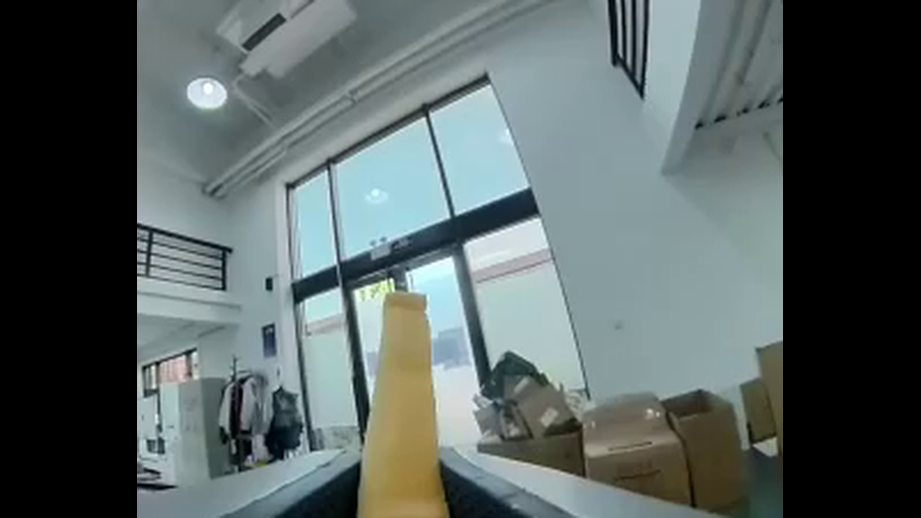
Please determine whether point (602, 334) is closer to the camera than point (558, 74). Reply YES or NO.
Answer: YES
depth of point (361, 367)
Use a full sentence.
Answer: Measured from the camera, point (361, 367) is 3.88 metres away.
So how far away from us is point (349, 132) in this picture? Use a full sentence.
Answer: Point (349, 132) appears at a camera distance of 4.32 metres.
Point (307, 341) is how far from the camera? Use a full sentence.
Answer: The distance between the lens and point (307, 341) is 4.23 metres.
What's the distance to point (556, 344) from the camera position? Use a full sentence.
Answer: The image puts point (556, 344) at a depth of 3.23 metres.
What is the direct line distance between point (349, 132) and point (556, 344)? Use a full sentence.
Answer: The distance of point (349, 132) from point (556, 344) is about 3.59 metres.
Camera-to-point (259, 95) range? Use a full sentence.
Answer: The z-distance from the camera to point (259, 95) is 4.32 metres.
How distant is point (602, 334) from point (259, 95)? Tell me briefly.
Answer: Straight-line distance, point (259, 95) to point (602, 334): 5.32 metres.
